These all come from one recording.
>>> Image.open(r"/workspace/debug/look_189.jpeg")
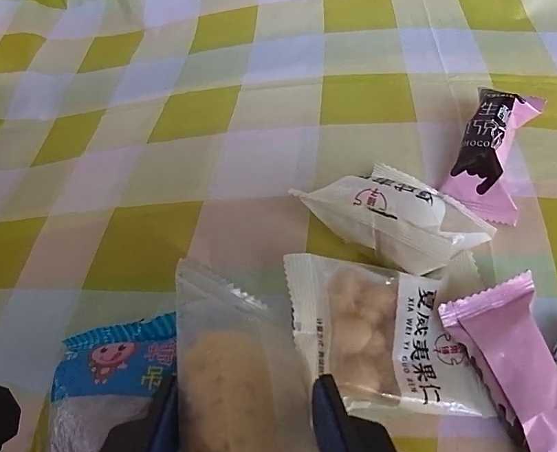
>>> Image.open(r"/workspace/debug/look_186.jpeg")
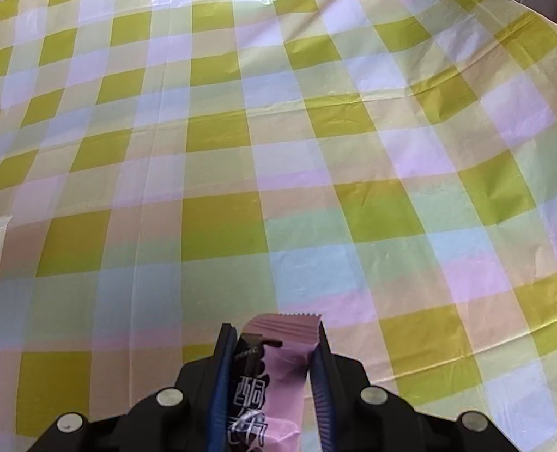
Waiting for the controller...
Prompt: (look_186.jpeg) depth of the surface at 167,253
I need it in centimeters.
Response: 21.0 centimeters.

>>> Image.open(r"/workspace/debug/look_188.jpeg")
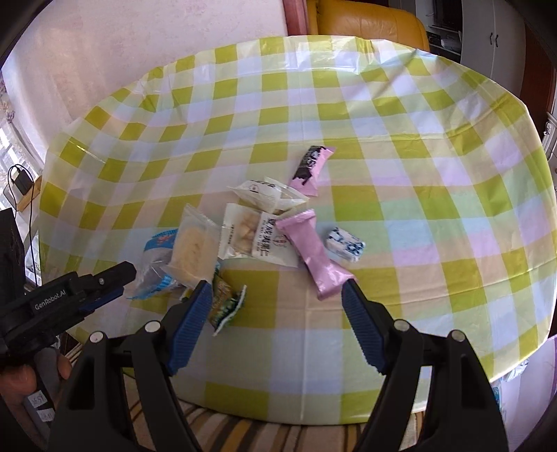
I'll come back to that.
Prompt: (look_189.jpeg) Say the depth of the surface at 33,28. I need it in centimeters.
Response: 36.8 centimeters.

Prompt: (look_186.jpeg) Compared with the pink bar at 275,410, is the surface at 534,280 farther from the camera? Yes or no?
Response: Yes.

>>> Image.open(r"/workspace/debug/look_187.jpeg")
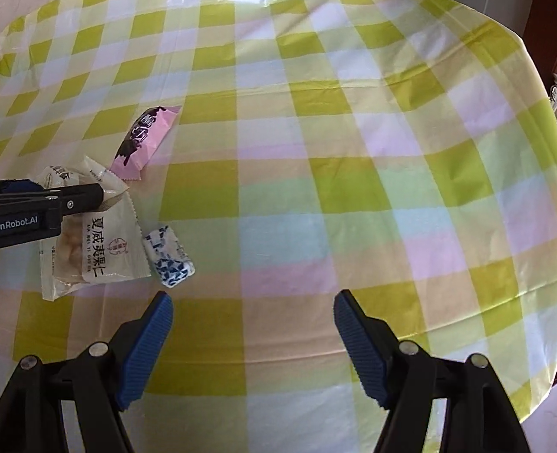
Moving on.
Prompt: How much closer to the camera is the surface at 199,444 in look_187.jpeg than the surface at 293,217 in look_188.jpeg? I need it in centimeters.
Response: 10.2 centimeters.

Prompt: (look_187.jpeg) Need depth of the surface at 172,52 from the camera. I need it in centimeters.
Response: 29.4 centimeters.

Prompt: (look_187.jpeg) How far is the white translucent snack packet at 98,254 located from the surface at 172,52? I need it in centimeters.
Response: 30.7 centimeters.

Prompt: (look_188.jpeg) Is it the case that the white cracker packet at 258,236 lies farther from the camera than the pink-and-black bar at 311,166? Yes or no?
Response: No.

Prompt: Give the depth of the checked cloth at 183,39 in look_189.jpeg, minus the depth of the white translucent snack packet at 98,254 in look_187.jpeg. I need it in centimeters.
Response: 21.0 centimeters.

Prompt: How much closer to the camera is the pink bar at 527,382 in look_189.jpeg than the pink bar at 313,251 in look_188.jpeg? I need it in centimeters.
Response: 7.2 centimeters.

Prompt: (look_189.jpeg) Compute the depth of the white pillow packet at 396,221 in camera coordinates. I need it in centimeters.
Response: 14.2 centimeters.

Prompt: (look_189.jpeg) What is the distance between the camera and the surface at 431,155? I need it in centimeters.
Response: 21.1 centimeters.

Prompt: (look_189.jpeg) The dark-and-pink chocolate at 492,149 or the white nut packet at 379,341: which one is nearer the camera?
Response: The white nut packet.

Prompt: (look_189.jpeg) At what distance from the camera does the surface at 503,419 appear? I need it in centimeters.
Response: 12.3 centimeters.

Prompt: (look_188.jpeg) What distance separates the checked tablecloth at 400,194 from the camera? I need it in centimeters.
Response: 23.3 centimeters.

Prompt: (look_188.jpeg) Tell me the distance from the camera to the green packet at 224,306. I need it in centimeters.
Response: 16.3 centimeters.

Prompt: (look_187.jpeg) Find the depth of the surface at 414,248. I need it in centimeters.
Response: 17.4 centimeters.

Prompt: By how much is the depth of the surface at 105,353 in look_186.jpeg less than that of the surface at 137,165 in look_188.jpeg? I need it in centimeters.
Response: 19.7 centimeters.

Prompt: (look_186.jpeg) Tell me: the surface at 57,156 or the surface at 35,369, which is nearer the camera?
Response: The surface at 35,369.

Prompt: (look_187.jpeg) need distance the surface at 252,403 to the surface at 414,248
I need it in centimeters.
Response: 14.5 centimeters.

